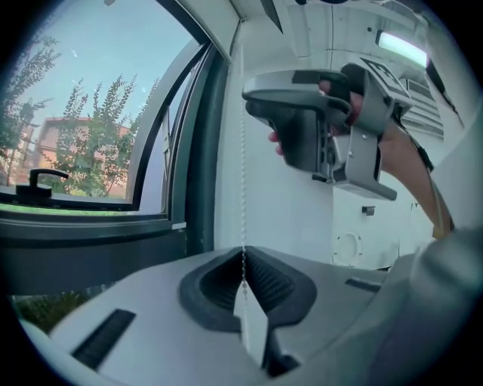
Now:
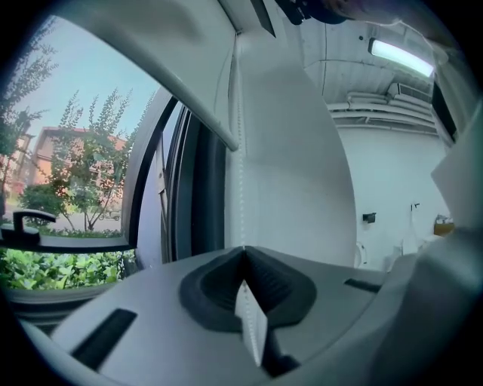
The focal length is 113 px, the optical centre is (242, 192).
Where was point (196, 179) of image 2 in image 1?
[195, 138]
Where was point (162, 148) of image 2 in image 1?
[168, 119]
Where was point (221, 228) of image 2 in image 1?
[212, 177]
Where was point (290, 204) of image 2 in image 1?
[271, 155]
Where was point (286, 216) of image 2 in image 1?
[266, 165]
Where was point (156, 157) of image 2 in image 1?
[163, 126]
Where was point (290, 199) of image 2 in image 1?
[271, 151]
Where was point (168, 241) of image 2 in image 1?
[167, 183]
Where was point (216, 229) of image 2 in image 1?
[207, 176]
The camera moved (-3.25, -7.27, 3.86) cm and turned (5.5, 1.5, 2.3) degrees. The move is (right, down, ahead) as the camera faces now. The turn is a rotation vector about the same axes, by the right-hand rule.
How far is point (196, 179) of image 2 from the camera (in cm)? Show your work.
In image 1: (195, 138)
Lens distortion: too large to triangulate
Depth ~ 20.8 cm
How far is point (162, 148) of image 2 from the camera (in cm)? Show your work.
In image 1: (168, 119)
Lens distortion: too large to triangulate
Depth ~ 24.8 cm
